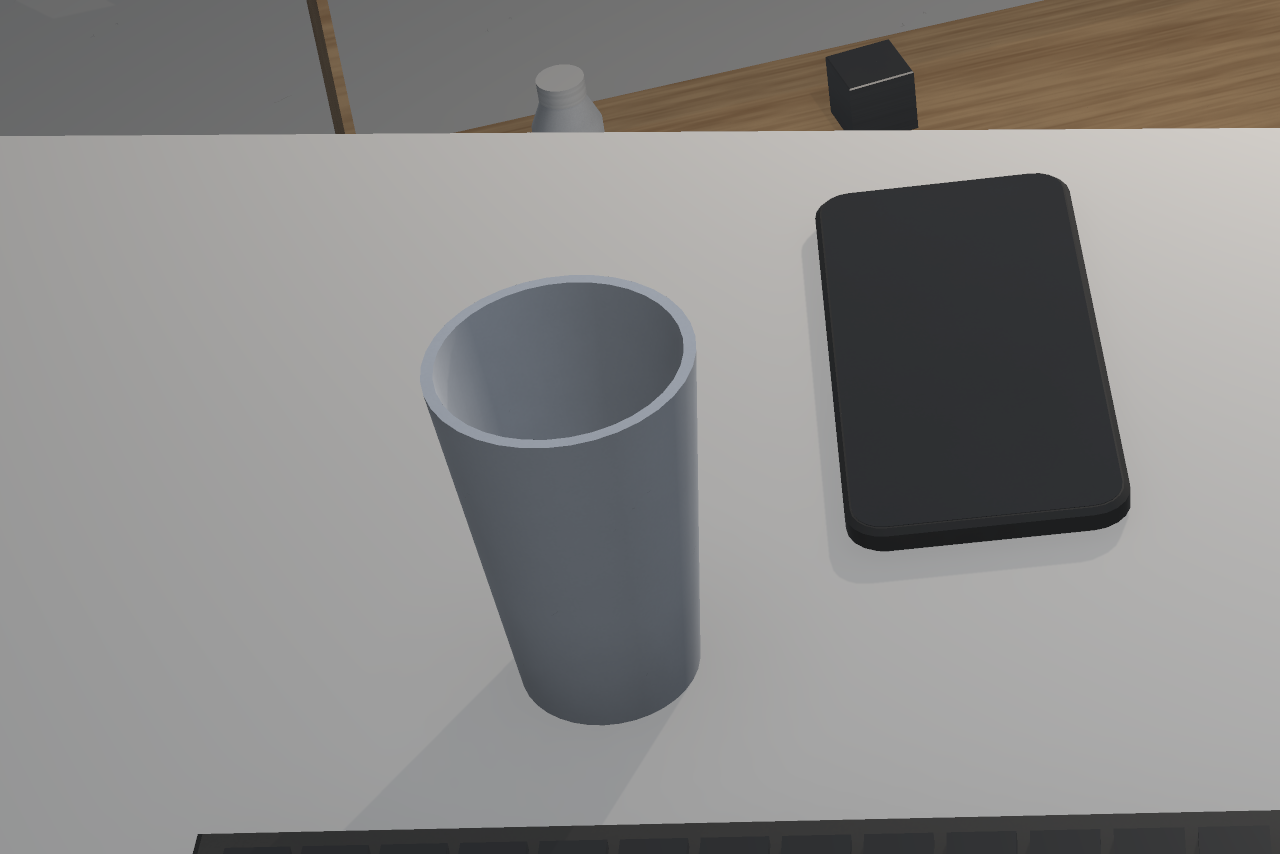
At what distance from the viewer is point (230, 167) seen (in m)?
1.032

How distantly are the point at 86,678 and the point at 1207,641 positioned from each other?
289mm

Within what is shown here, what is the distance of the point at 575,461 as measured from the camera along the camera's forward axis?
2.460 ft

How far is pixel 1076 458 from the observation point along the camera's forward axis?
860 millimetres

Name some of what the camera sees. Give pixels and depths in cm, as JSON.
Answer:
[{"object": "phone", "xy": [966, 365], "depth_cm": 89.6}]

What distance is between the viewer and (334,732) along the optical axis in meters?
0.826

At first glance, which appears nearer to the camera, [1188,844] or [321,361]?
[1188,844]

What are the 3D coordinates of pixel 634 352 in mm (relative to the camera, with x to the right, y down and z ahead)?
(-1, -18, 800)

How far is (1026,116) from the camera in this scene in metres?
2.097

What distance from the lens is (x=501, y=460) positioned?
753mm

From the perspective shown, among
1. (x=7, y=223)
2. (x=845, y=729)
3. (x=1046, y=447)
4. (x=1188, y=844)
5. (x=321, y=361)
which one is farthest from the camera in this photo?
(x=7, y=223)

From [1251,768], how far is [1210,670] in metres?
0.035

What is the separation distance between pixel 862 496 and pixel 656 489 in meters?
0.106

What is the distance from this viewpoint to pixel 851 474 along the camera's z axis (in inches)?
34.10

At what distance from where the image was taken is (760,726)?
809 mm

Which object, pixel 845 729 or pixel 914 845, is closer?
pixel 914 845

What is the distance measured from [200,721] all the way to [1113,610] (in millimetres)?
234

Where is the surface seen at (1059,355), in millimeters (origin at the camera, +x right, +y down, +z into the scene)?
(115, -20, 894)
